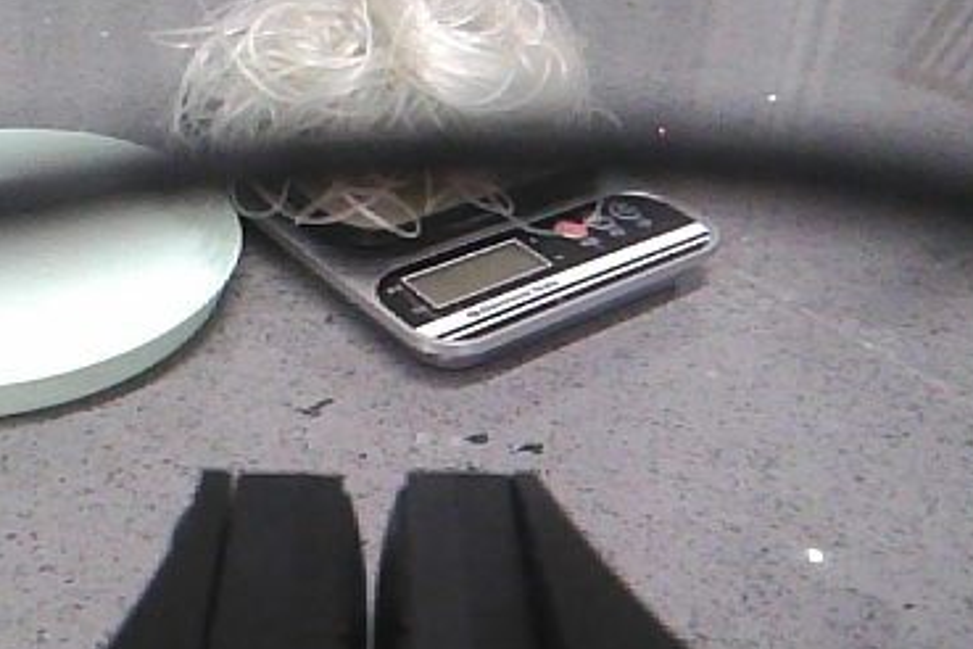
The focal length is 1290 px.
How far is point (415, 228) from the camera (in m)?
0.48
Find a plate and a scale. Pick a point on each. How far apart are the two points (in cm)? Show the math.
Plate: pixel (19, 315), depth: about 45.9 cm
Scale: pixel (483, 283), depth: about 45.9 cm
Difference in the image plane: about 16.5 cm
Depth difference = 45.9 - 45.9 = 0.0 cm
Total distance = sqrt(difference in the image plane^2 + depth difference^2) = sqrt(16.5^2 + 0.0^2) = 16.5 cm
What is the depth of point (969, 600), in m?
0.36
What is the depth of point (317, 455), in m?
0.41
